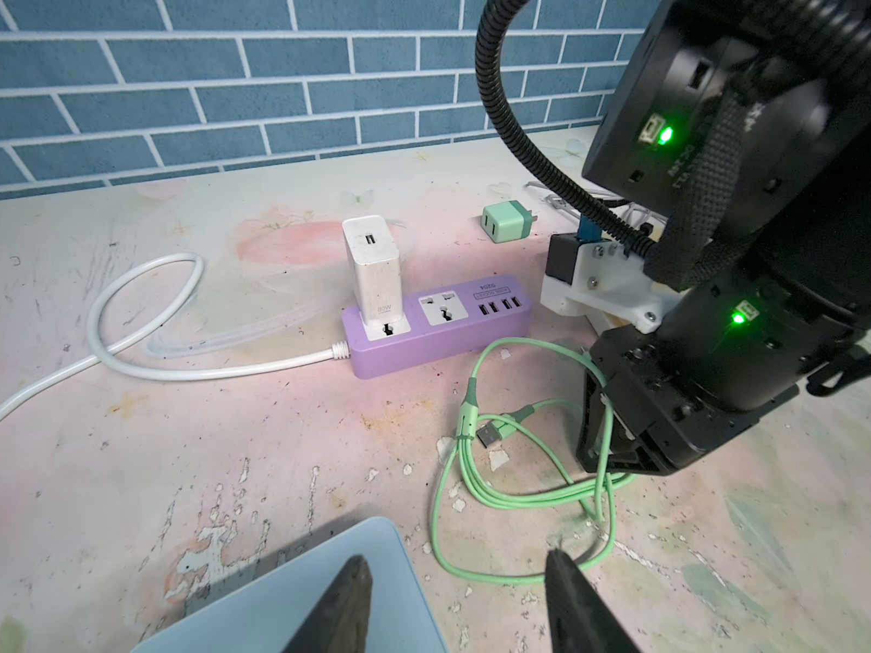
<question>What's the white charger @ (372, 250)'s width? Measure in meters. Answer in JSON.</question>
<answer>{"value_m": 0.033}</answer>
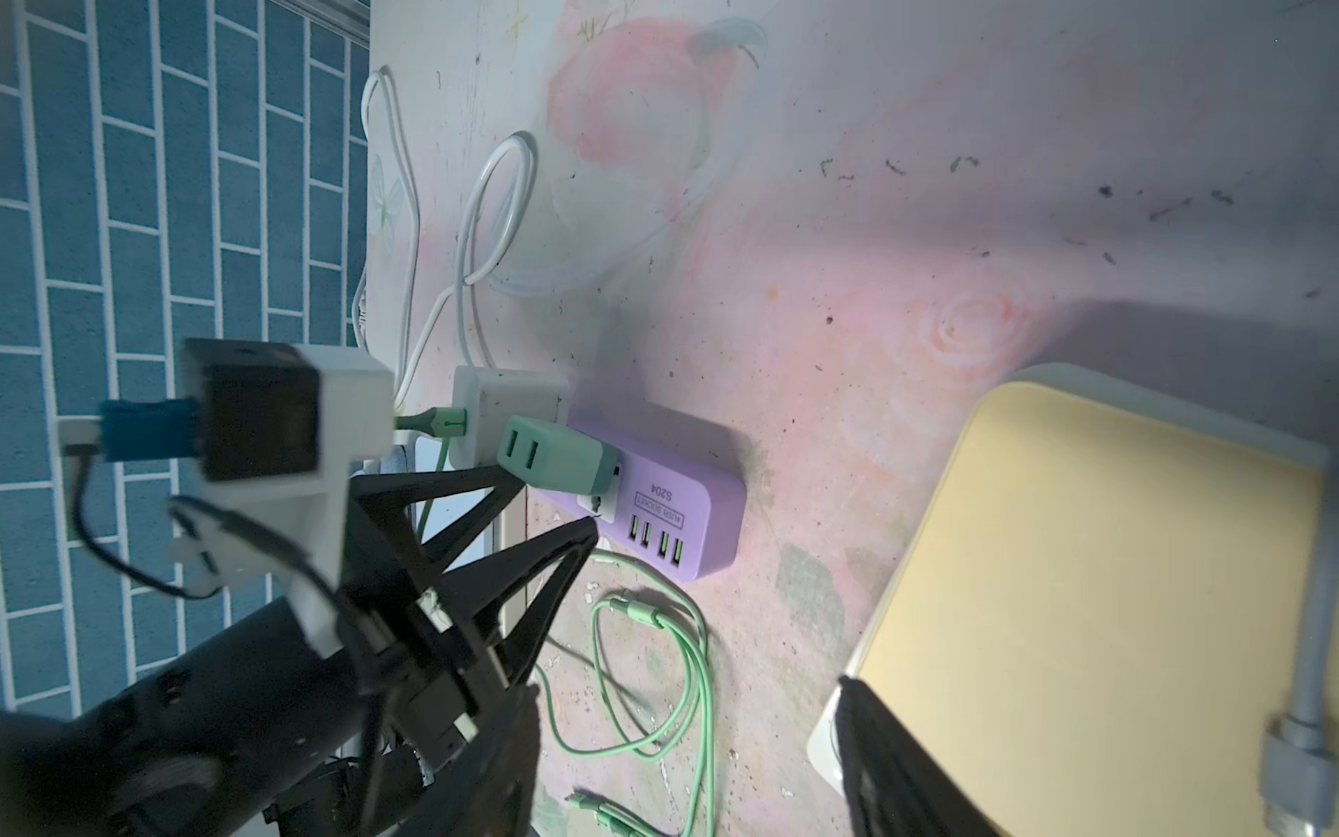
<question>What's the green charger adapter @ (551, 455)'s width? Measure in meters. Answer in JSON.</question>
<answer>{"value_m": 0.031}</answer>
